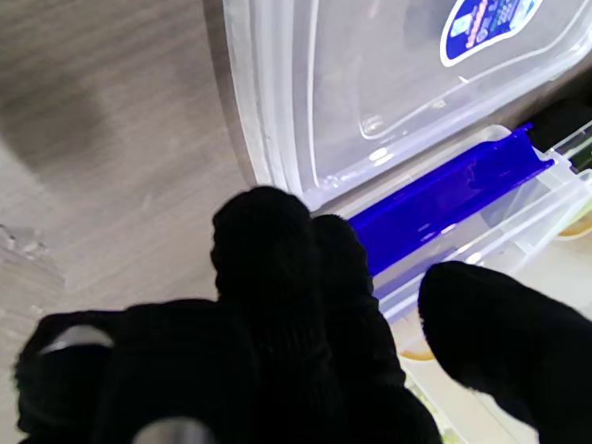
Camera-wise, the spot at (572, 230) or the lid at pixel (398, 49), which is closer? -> The lid at pixel (398, 49).
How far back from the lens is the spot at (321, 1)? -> 13.4 cm.
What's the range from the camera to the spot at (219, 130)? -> 15.2 cm.
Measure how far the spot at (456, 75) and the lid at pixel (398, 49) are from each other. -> 5.7 cm.
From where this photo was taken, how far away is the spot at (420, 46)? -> 18.2 cm.
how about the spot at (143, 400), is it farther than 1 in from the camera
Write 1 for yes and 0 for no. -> 1
